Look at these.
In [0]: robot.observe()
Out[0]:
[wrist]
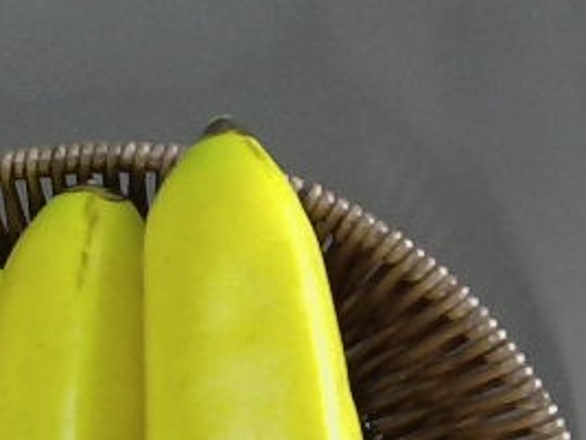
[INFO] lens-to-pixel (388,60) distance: 0.272 metres
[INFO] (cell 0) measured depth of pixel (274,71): 0.271 metres
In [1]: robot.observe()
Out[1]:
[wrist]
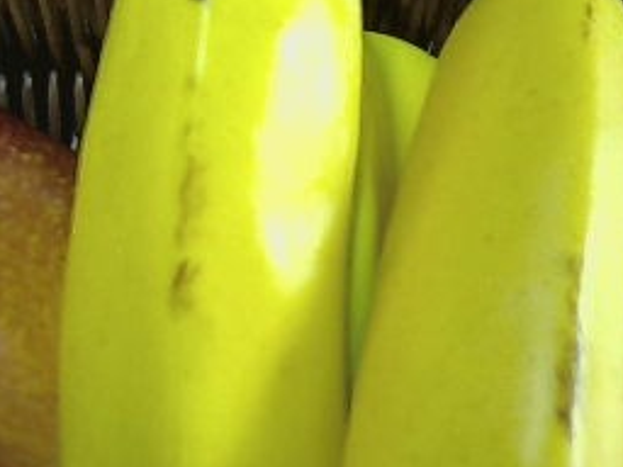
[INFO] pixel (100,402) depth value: 0.158 metres
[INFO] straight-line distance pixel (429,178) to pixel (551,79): 0.024 metres
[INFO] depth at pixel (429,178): 0.164 metres
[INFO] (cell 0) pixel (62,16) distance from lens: 0.270 metres
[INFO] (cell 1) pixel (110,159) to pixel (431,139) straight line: 0.048 metres
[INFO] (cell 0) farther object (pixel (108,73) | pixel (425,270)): Pixel (108,73)
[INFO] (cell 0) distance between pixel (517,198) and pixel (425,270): 0.056 metres
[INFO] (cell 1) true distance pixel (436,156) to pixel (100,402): 0.059 metres
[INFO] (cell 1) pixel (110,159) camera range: 0.158 metres
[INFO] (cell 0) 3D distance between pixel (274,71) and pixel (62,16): 0.059 metres
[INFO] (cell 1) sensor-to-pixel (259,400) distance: 0.151 metres
